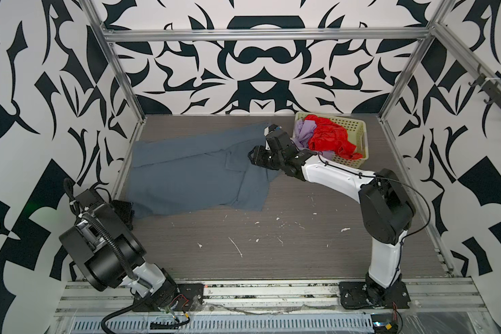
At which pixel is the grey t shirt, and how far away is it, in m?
(214, 166), 1.051 m
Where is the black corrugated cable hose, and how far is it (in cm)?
(133, 275), 50.8 cm
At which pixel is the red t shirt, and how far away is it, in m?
(327, 136), 1.003 m
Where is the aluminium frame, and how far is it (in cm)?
(90, 296), 77.0 cm
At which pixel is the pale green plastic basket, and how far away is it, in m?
(356, 130), 1.140 m
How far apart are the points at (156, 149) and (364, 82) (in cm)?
95.5
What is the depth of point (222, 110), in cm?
126.9
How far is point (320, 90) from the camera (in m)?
1.182
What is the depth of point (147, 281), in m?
0.571
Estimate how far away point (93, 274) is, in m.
0.437
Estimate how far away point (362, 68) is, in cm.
109.4
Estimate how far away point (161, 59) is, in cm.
104.6
